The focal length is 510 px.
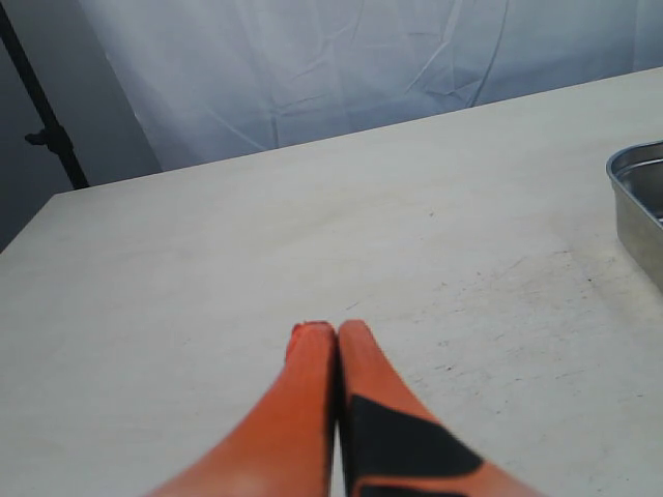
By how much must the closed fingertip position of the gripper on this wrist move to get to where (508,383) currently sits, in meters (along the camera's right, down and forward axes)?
(0.110, 0.068, 0.202)

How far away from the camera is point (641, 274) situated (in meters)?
0.373

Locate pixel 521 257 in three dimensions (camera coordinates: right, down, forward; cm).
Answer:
(15.6, 2.6, 41.8)

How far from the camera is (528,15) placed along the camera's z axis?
0.691 metres

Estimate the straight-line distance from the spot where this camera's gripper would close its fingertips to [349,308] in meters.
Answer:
0.295

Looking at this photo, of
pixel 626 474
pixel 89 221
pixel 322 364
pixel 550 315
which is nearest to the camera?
pixel 322 364

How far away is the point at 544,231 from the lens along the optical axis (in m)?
0.440

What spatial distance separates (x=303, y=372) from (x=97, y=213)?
64.7 cm

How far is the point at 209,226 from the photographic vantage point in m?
0.574

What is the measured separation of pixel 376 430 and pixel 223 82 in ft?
2.409

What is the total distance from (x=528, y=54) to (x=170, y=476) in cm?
67.7

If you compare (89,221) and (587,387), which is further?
(89,221)

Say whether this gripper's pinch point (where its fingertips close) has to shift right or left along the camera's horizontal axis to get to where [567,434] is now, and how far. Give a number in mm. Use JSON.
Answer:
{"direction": "right", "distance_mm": 130}

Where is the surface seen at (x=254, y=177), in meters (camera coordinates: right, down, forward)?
(-0.098, -0.061, 0.659)

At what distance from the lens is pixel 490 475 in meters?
0.062

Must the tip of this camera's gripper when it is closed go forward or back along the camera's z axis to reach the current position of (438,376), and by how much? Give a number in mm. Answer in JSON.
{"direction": "forward", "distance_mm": 218}

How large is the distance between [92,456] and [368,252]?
0.867ft

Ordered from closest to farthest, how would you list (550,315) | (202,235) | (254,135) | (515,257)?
(550,315)
(515,257)
(202,235)
(254,135)

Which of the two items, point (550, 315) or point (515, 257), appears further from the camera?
point (515, 257)

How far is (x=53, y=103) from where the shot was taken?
77.7 cm

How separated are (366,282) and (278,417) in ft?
1.180

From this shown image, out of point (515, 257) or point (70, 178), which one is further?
point (70, 178)

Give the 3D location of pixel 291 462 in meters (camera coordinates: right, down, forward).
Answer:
(-0.005, 0.030, 0.065)

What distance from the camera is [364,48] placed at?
0.714 meters

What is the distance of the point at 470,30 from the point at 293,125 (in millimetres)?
284

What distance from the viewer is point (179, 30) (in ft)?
2.322

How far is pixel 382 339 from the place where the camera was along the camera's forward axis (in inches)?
14.76
